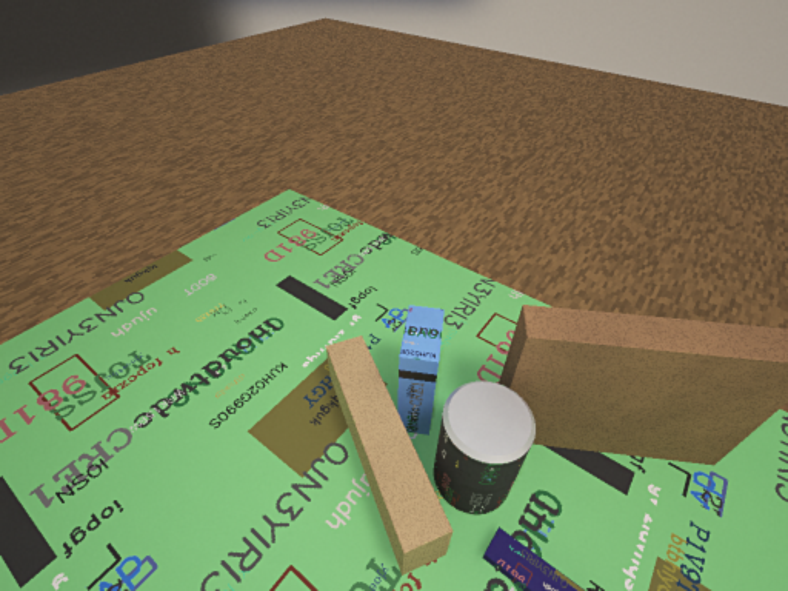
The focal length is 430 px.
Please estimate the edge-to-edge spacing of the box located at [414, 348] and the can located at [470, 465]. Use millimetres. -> 21 mm.
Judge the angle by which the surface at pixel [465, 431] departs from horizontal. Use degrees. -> 1 deg.
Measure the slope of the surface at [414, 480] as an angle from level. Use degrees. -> 0 deg.
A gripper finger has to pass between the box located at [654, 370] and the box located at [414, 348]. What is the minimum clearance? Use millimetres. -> 64 mm.
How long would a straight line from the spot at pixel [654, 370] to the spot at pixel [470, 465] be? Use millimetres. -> 167 mm.
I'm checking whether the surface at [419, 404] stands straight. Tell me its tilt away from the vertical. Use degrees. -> 0 deg.
